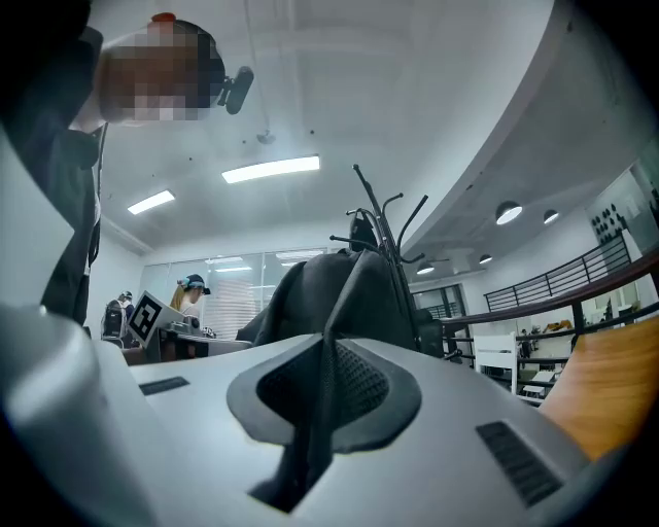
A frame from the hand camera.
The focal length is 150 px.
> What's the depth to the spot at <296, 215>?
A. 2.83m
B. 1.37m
A.
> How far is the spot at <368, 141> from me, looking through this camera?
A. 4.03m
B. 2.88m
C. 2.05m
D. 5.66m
C.
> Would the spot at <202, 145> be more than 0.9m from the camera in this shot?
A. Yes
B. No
A.
